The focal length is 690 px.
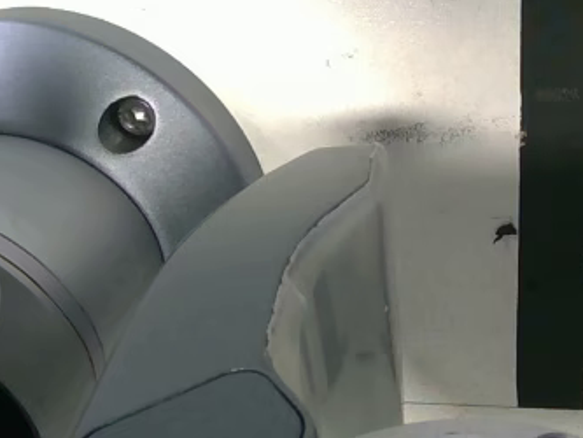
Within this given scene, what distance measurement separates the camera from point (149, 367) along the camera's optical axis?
0.262ft

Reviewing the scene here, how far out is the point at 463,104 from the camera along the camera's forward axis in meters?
0.15

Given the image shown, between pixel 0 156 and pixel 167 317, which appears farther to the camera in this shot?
pixel 0 156

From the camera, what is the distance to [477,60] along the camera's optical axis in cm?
14.9

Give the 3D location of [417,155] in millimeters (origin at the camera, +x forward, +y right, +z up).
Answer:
(165, 31, 16)

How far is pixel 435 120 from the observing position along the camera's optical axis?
0.523ft

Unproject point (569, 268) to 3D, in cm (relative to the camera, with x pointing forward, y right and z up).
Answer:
(17.2, 7.3, -1.3)

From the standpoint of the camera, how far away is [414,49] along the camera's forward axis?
0.15 meters

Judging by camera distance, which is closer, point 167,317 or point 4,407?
point 167,317

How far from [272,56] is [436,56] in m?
0.04

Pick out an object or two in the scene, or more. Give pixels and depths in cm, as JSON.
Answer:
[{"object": "straight black tape strip", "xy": [573, 125], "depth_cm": 15.1}]

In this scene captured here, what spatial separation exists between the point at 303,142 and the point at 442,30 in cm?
4.4

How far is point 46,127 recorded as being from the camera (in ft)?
0.53

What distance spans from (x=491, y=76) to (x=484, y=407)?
0.352 ft

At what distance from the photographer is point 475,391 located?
20.3 cm

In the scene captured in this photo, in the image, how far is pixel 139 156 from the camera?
0.16 m

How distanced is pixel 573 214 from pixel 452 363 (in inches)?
2.39

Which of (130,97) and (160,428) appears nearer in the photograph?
(160,428)
